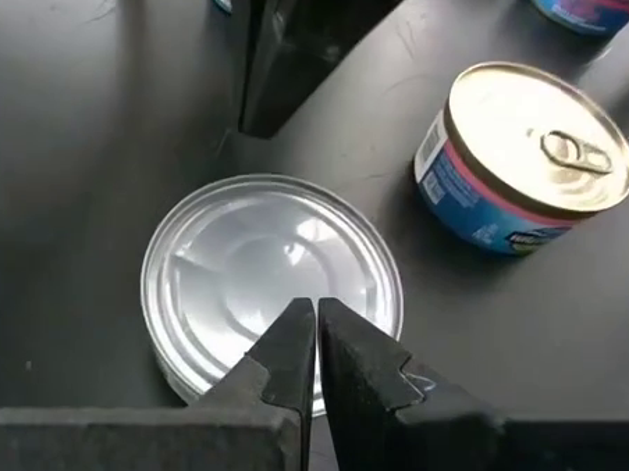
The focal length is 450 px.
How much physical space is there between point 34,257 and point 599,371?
0.751 feet

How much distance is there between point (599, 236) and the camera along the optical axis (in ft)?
0.775

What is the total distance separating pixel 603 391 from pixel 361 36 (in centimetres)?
16.9

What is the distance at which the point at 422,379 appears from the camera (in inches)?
2.60

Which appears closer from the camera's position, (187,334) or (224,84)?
(187,334)

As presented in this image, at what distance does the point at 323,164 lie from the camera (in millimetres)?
215

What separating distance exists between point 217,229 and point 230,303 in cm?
2.6

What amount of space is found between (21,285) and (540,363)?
0.202m

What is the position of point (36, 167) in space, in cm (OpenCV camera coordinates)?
(-11.4, -2.8, 17.5)

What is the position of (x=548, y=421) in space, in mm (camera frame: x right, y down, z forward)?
(18, 14, 36)

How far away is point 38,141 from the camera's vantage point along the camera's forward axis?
18.1 centimetres

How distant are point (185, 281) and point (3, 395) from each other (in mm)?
67

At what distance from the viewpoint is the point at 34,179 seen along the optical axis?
0.172m

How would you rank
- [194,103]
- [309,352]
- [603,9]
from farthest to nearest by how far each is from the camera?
[603,9]
[194,103]
[309,352]

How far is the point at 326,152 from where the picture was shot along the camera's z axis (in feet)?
0.720

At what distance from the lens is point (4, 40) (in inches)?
8.04

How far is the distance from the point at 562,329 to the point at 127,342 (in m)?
0.178

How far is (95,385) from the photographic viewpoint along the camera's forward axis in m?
0.141

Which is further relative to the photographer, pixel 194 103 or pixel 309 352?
pixel 194 103

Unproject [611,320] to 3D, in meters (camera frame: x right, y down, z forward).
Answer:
(0.131, 0.038, 0.211)

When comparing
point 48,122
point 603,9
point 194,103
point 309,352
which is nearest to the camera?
point 309,352

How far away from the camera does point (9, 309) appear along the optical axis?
0.146m

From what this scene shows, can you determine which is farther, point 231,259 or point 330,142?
point 330,142
